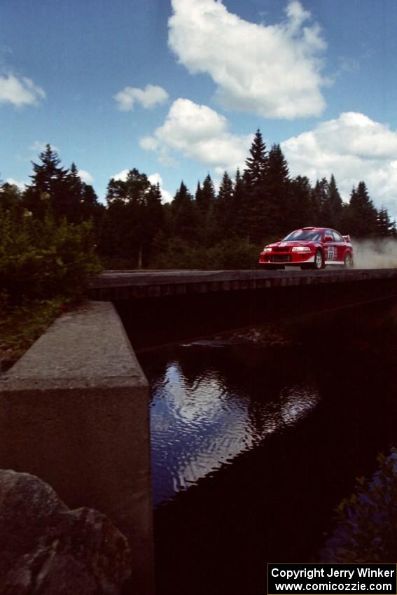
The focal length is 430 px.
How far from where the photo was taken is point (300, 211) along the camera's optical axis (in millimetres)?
75750

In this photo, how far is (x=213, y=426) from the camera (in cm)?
1430

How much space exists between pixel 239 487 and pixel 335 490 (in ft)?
7.45

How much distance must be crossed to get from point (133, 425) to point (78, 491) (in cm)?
59

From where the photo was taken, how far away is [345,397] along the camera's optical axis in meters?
18.1

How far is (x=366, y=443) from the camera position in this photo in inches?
517

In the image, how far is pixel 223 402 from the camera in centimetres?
1678

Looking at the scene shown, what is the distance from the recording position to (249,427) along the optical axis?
14.5 meters

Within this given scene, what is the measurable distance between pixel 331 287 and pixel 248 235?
145ft

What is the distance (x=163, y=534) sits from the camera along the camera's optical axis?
28.0 ft

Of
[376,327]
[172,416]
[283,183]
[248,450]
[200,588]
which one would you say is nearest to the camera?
[200,588]

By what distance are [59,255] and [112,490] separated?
15.5 feet

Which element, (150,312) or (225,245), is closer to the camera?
(150,312)

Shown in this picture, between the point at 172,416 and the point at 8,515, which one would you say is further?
the point at 172,416

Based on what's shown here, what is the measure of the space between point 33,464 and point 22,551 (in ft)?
2.03

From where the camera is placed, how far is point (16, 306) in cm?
618

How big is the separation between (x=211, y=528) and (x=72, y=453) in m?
7.00

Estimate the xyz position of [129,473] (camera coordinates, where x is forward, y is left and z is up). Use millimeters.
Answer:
(2934, 464, -1191)

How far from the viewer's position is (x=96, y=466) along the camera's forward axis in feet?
9.54

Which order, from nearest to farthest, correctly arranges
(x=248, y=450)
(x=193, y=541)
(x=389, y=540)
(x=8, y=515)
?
(x=8, y=515), (x=389, y=540), (x=193, y=541), (x=248, y=450)

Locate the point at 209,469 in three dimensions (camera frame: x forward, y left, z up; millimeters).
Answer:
(11273, -273, -4466)

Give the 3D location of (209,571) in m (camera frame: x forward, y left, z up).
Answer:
(7.25, -0.18, -4.58)
